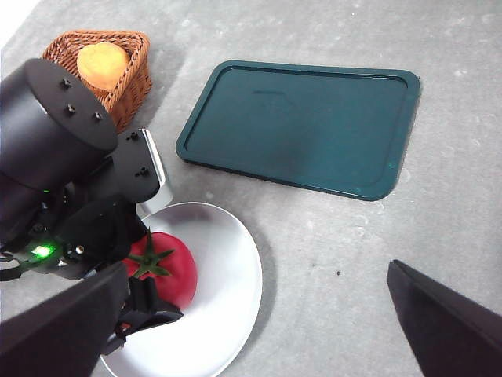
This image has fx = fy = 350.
Horizontal direction the tomato at (159, 257) must be moved in the image to align with the gripper: right.
The gripper lines up with the brown wicker basket at (122, 101) by moving to the left.
Keeping the gripper fixed, to line up with it the dark green tray at (323, 129) would have to be pushed in this view to the left.
toward the tomato at (159, 257), the camera-relative depth direction for the brown wicker basket at (122, 101): closer
The vertical direction in the picture that takes the tomato at (159, 257) to the dark green tray at (323, 129) is up.
If the robot picked up the white plate at (198, 345), it would carry it to the dark green tray at (323, 129) by moving it to the right in the frame.
